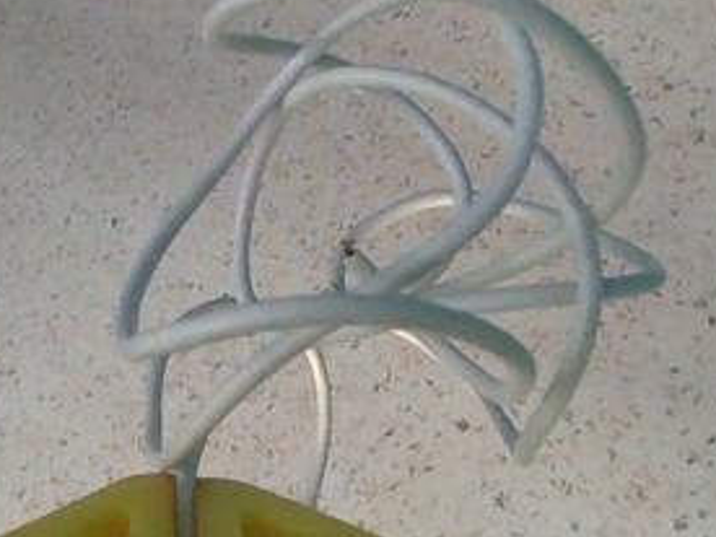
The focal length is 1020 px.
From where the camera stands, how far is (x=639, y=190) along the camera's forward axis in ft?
1.04

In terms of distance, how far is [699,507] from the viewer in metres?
0.28

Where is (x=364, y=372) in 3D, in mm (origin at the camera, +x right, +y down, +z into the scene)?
(1, 32, 332)

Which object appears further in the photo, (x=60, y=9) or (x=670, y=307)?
(x=60, y=9)

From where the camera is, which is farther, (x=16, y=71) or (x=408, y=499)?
(x=16, y=71)

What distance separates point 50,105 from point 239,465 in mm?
221

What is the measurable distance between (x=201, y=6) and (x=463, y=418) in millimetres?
232

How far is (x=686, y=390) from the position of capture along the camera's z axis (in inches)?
11.30

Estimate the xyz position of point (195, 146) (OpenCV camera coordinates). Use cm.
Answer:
(-6.6, -5.0, 41.0)

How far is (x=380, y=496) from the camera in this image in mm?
312

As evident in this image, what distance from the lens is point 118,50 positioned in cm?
46.0

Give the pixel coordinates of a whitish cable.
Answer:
(377, 203)

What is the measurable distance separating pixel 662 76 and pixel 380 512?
0.518 ft

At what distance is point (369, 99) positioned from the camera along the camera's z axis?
1.240 ft

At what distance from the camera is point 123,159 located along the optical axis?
42.7 cm

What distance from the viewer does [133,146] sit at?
427 mm
